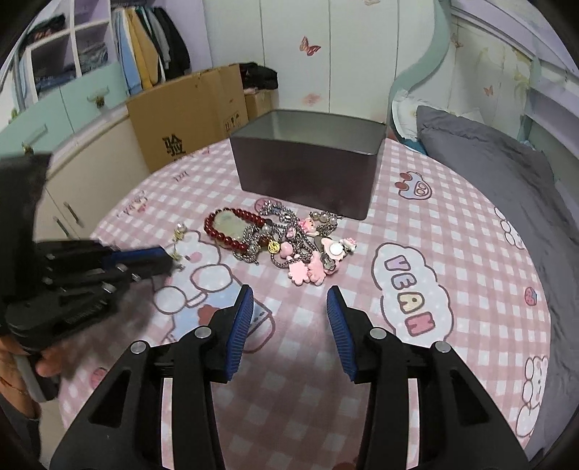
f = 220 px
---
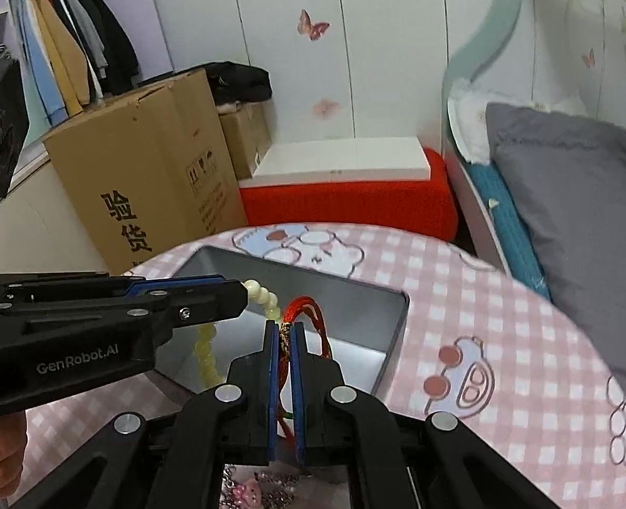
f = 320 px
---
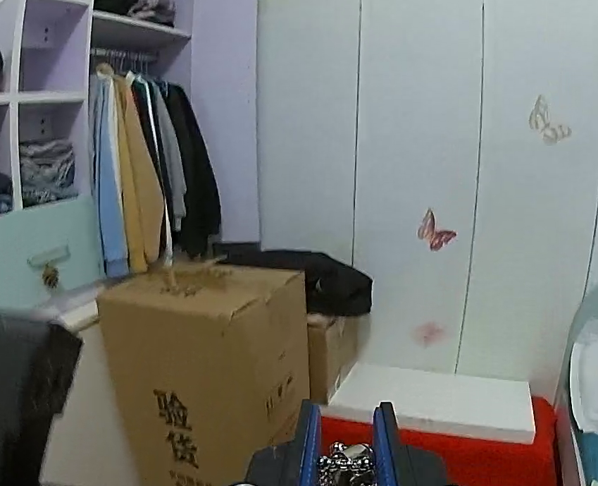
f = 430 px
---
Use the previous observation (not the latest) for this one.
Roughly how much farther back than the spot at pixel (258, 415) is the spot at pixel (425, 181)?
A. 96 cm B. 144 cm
A.
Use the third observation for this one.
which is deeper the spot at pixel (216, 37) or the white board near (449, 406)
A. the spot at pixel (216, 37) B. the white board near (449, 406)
A.
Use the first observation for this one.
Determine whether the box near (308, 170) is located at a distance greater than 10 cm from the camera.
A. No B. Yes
B.
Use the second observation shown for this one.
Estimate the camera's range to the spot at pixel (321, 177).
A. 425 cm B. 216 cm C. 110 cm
C.
